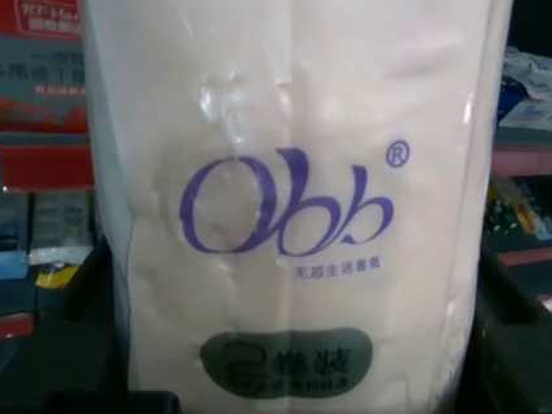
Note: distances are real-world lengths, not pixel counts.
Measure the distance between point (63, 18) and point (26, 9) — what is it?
20mm

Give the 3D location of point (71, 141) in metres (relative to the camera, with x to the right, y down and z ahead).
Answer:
(-0.160, -0.051, 0.319)

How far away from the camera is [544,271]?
1492 millimetres

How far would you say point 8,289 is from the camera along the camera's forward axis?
2.046 ft

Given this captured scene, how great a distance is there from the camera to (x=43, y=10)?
0.779 feet

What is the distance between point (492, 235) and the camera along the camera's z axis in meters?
1.040

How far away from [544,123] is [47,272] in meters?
0.757

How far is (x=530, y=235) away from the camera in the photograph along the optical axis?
1091mm

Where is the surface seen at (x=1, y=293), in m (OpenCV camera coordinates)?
(-0.423, 0.134, 0.617)

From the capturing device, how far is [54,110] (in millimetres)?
297

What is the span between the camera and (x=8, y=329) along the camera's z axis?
2.025 feet

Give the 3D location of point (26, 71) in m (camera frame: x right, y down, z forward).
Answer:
(-0.165, -0.089, 0.267)

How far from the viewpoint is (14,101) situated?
28.3cm

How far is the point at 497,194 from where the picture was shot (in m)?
1.122
